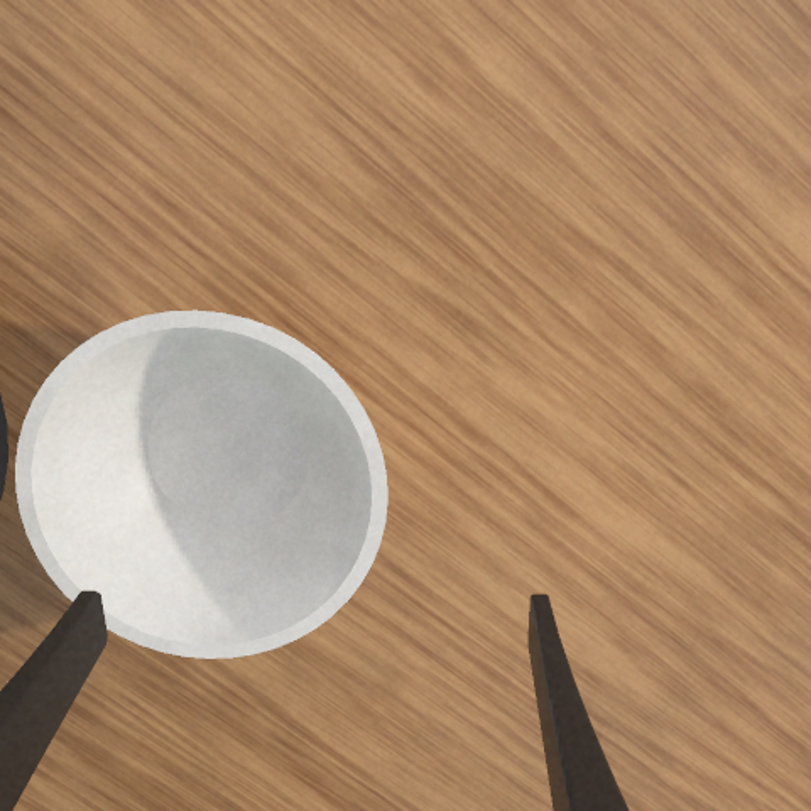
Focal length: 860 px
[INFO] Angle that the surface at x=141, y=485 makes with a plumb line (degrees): 42 deg
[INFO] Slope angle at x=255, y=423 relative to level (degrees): 0 deg
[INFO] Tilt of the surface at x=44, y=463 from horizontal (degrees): 74 deg
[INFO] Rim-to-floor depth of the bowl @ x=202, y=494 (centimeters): 2.8 cm
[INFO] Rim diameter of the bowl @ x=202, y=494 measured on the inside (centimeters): 7.4 cm
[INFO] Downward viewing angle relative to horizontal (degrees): 75 deg
